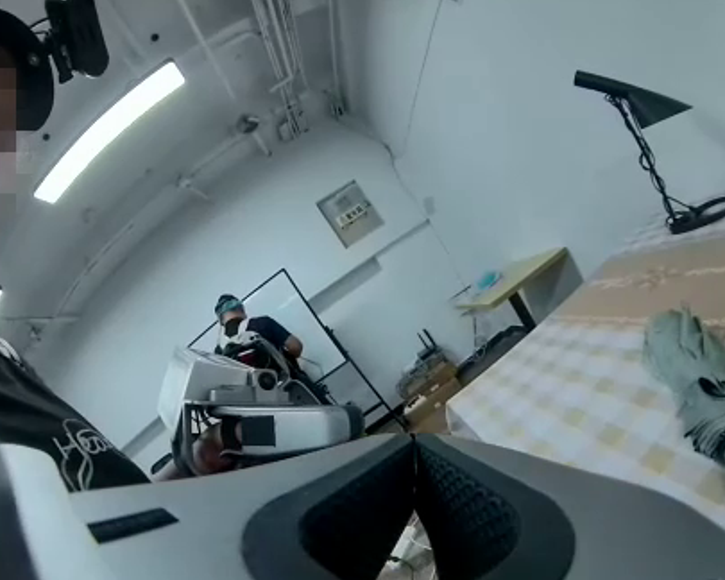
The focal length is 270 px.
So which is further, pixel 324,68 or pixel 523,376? Pixel 324,68.
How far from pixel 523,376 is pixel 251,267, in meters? About 2.63m.
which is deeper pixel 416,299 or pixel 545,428 Pixel 416,299.
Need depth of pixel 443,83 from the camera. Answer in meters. About 1.38m.
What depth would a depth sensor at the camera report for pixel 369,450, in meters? About 0.09m.
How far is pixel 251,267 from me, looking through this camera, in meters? About 2.65m.
